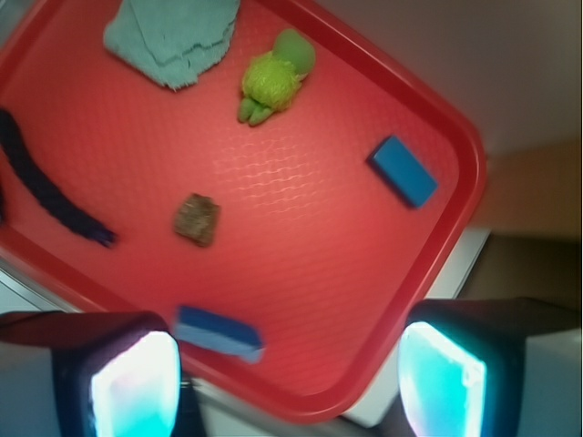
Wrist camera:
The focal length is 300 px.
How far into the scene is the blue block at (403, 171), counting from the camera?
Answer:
10.5 inches
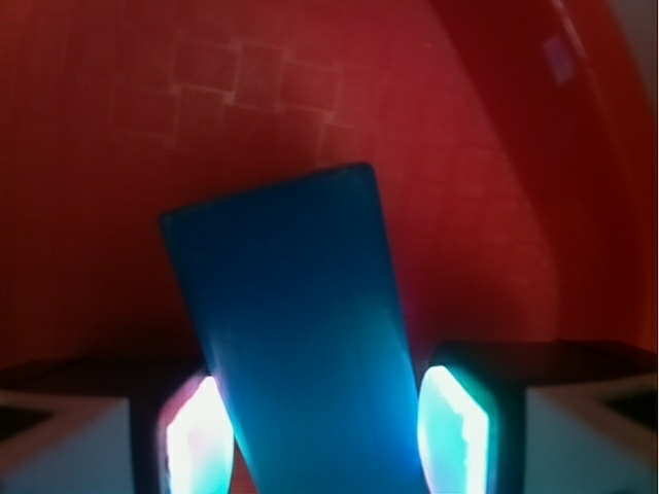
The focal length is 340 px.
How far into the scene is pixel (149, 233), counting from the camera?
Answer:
3.0 inches
